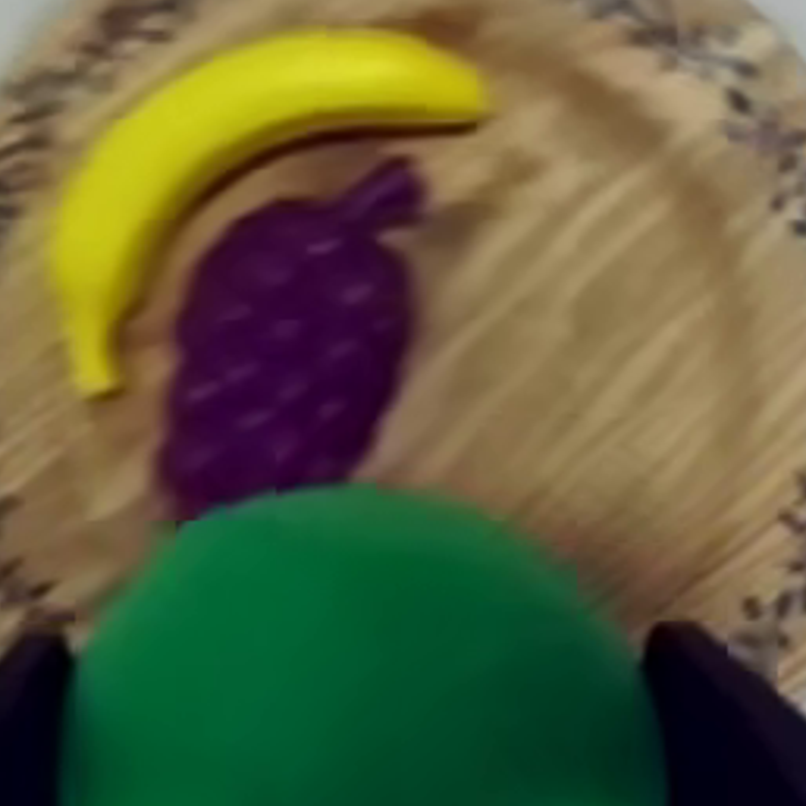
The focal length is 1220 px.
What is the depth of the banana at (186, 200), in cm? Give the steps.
Physical size ≈ 13.6 cm
Edge pixels: (57, 297), (410, 35)
Size in the image = √((410 - 57)² + (297 - 35)²) = 440 px
Depth = focal length · physical size / size in the image = 1220 · 13.6 / 440 = 37.7 cm
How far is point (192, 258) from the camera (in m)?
0.391
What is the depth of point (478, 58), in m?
0.370
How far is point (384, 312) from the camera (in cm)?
33.8
